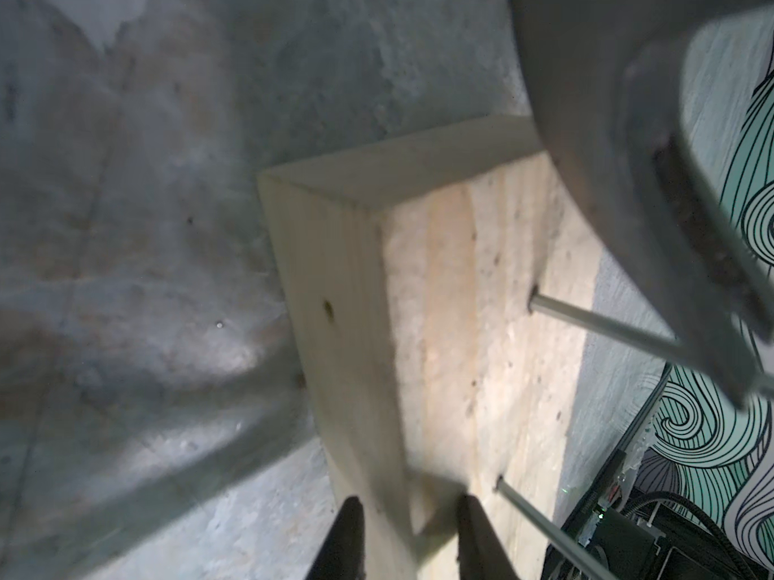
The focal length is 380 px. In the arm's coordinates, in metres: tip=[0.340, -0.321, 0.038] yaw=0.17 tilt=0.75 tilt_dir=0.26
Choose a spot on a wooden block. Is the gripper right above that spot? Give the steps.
Wooden block: at (422, 228)
Spot straight below the gripper: (408, 510)
Gap right in the picture: about -0.007 m (measured in the arm's xy plane; from this camera angle, the point appears right of the landing spot)
Gap up in the picture: about 0.070 m
Picture right, in the arm's axes = (cos(yaw), sin(yaw)) = (cos(0.17), sin(0.17)) = (0.986, 0.169)
Picture up, in the arm's axes = (-sin(yaw), cos(yaw)) = (-0.169, 0.986)
Move = gap right * picture right + gap up * picture up = -0.007 * (0.986, 0.169) + 0.070 * (-0.169, 0.986) = (-0.019, 0.068) m
Target = tip + move = (0.340, -0.321) + (-0.019, 0.068) = (0.321, -0.253) m
Distance to move = sqrt((-0.019)^2 + 0.068^2) = 0.071 m
Lined up (within 0.02 m)? 0.071 >= 0.02, so no
